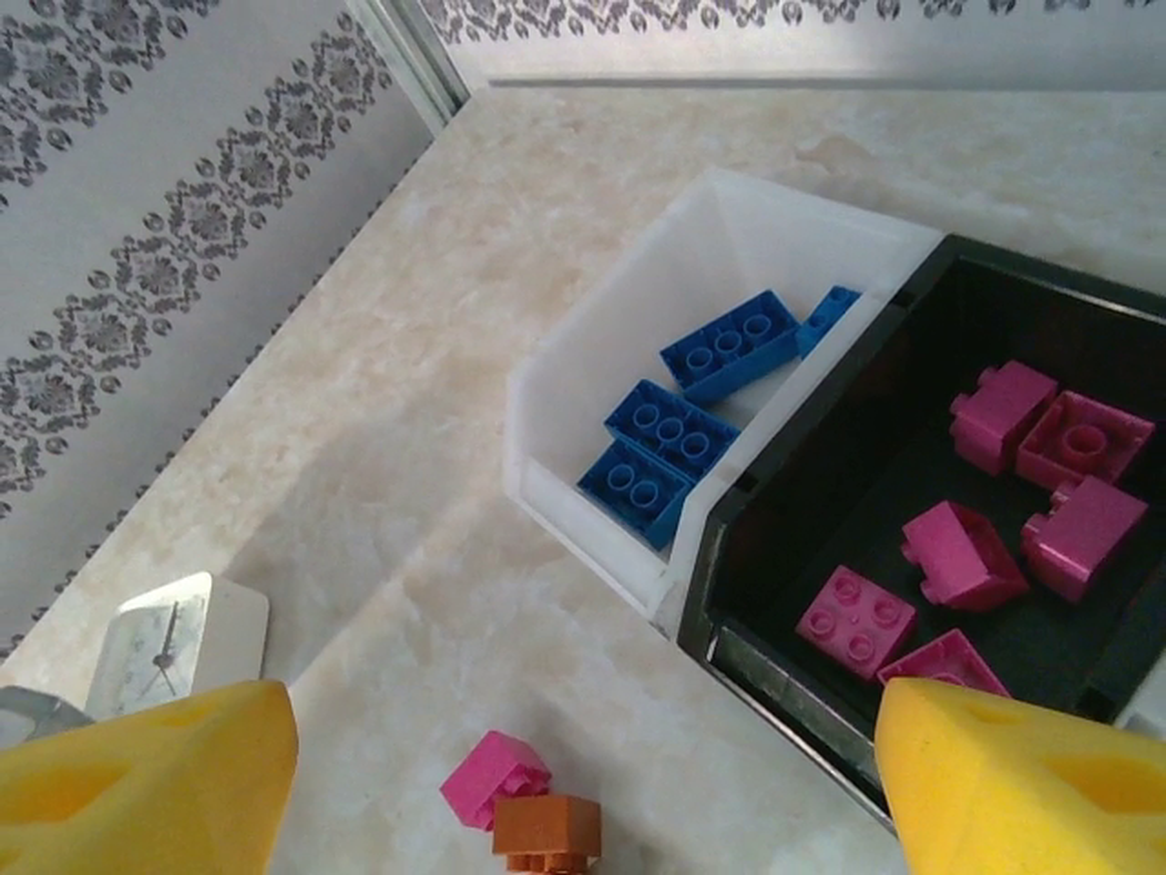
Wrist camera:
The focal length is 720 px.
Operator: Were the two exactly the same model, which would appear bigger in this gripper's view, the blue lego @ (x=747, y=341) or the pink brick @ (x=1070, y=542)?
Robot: the pink brick
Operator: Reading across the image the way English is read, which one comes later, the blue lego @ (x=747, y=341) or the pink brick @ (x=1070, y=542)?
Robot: the pink brick
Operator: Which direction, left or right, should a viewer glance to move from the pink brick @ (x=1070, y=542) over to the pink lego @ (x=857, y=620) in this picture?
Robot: left
